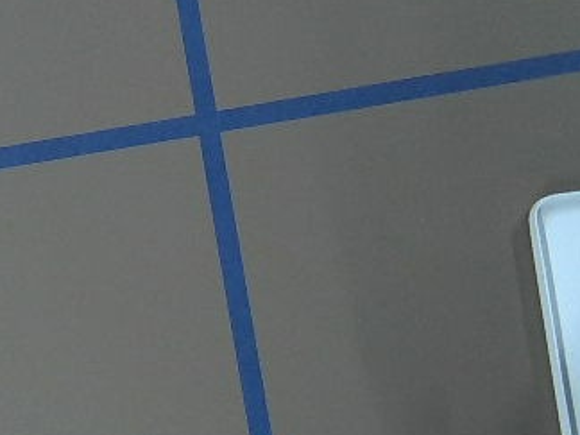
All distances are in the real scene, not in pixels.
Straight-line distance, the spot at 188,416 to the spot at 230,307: 5 cm.
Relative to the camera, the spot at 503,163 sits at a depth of 40 cm.
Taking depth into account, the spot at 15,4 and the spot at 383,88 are 18 cm apart.
